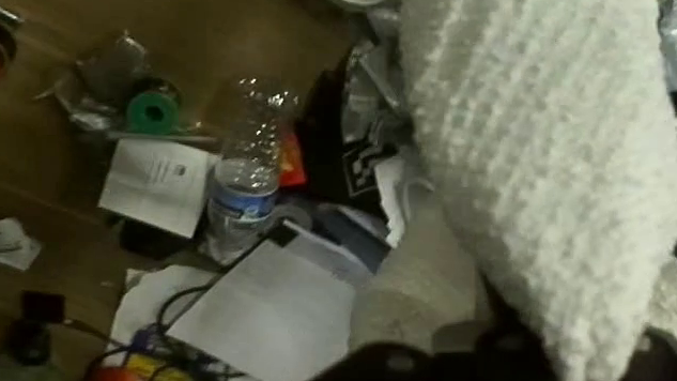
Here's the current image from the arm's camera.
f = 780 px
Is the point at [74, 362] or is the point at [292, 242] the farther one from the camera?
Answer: The point at [74, 362].
